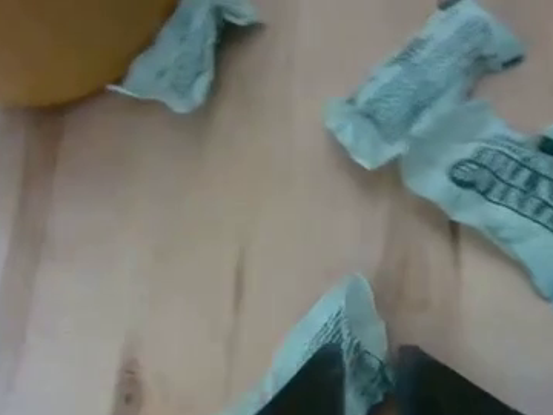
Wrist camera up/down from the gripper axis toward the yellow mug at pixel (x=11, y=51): Up
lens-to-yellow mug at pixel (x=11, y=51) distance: 136mm
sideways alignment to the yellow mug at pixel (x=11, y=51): Left by 97mm
